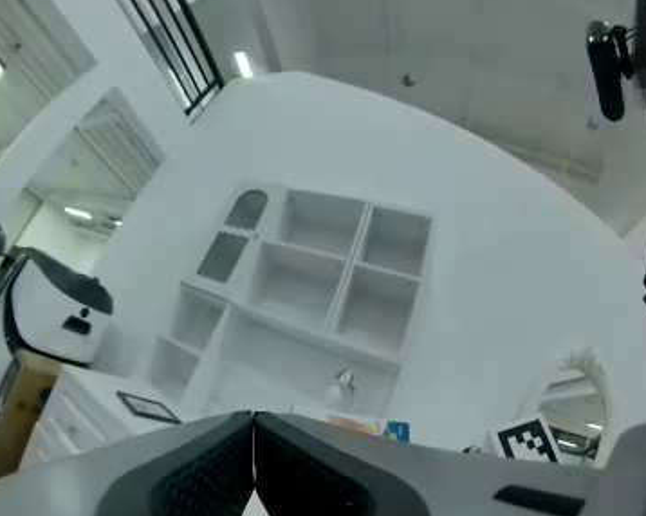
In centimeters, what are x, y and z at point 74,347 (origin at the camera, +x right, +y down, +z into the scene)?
(-116.0, 42.7, 91.3)

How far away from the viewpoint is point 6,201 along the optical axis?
915 millimetres

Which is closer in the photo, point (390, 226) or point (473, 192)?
point (390, 226)

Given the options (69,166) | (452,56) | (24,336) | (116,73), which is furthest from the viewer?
(452,56)

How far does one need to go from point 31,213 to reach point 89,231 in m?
1.58

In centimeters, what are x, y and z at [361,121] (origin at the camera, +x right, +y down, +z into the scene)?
(31.0, -98.7, 194.4)

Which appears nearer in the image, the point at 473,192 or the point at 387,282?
the point at 387,282

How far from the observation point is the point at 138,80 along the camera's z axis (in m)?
1.60

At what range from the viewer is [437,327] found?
46.91 inches

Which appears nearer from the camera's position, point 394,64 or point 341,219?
point 341,219

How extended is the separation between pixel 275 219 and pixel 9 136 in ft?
17.11

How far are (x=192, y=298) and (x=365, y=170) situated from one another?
124.8cm

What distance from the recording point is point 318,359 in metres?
1.14

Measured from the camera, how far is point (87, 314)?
97.0 centimetres

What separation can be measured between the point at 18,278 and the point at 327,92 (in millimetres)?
2543

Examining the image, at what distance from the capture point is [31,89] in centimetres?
168.1

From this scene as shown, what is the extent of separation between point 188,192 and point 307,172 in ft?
2.86

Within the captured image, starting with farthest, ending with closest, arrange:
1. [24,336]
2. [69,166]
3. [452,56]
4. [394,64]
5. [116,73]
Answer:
[394,64], [452,56], [69,166], [116,73], [24,336]

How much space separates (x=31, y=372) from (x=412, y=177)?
2.04 meters

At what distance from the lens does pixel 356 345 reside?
948 mm

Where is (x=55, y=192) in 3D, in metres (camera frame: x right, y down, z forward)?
(-5.450, -1.543, 3.913)

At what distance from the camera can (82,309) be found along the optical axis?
0.94 meters

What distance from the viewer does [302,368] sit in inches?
44.23
